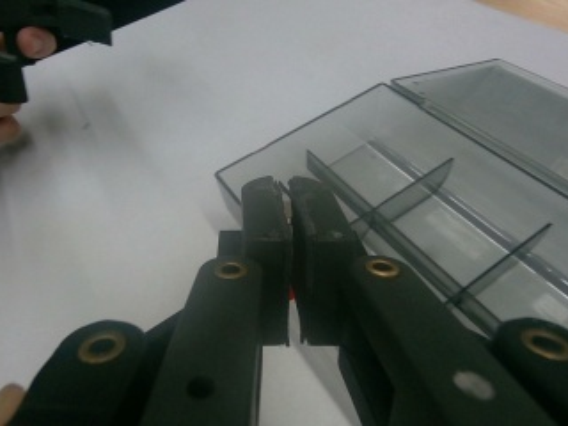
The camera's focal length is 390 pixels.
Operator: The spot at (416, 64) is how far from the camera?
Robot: 0.327 m
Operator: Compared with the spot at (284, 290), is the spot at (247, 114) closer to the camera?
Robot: nope
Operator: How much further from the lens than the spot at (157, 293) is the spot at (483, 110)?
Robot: 0.064 m
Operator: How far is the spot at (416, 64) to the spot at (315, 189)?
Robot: 0.275 m
